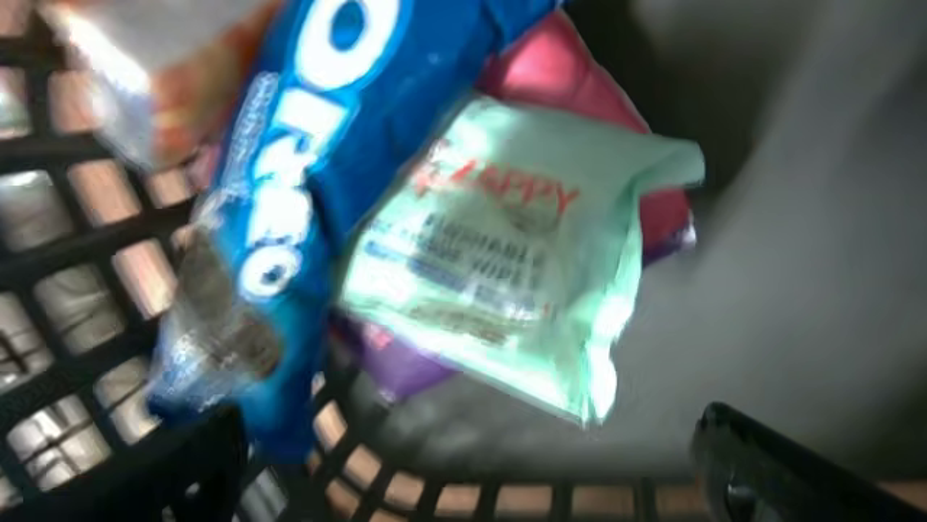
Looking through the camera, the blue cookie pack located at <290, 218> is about 10.8 cm away.
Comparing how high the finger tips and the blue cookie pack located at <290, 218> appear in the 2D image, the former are lower.
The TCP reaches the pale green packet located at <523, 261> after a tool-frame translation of 1.4 cm right, 2.4 cm up and 2.9 cm forward.
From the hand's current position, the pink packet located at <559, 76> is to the right.
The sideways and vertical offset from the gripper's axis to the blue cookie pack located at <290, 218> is 4.0 cm left and 3.4 cm up.
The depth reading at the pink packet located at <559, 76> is 11.3 cm.
